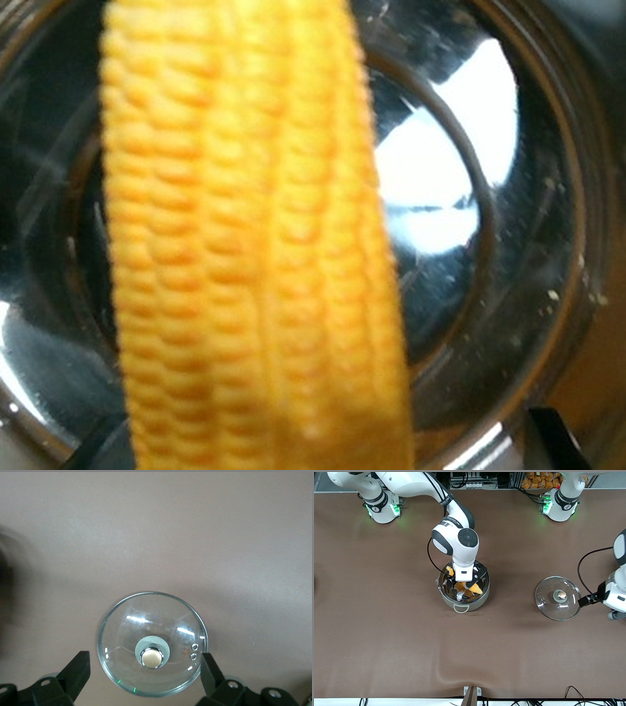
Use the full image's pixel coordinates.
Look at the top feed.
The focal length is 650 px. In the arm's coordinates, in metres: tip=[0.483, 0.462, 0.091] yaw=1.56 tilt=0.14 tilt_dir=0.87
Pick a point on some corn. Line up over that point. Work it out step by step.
Corn: at (259, 283)
Going straight down, the gripper lands at: (335, 418)
Error right in the picture ≈ -0.014 m
Error up in the picture ≈ 0.053 m
Picture right, in the arm's axes = (cos(yaw), sin(yaw)) = (cos(1.56), sin(1.56)) = (0.011, 1.000)
Picture up, in the arm's axes = (-sin(yaw), cos(yaw)) = (-1.000, 0.011)
Move = error right · picture right + error up · picture up = -0.014 · (0.011, 1.000) + 0.053 · (-1.000, 0.011) = (-0.053, -0.013) m
Target = tip + move = (0.483, 0.462) + (-0.053, -0.013) = (0.430, 0.449) m
Length of the move = √((-0.053)² + (-0.013)²) = 0.055 m
Already lined up (within 0.02 m)? 0.055 ≥ 0.02, so no
